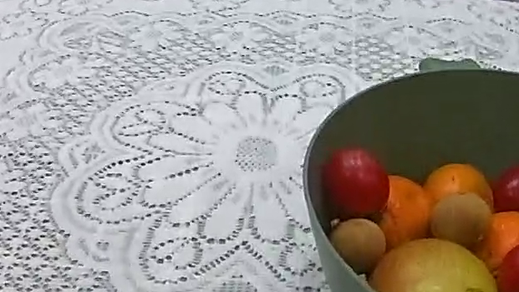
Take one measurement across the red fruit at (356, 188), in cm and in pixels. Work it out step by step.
Real size ≈ 3.0 cm
Edge pixels: (352, 148), (359, 217)
Size in pixels = √((359 − 352)² + (217 − 148)²) = 69 px
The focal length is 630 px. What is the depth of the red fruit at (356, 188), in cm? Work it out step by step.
Distance from the camera = focal length × real size ÷ size in pixels = 630 × 3.0 ÷ 69 = 27.4 cm
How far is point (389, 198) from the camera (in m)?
0.29
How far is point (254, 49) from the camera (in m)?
0.51
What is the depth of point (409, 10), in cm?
59.3
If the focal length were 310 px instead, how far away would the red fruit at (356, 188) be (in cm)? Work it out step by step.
Distance from the camera = focal length × real size ÷ size in pixels = 310 × 3.0 ÷ 69 = 13.5 cm
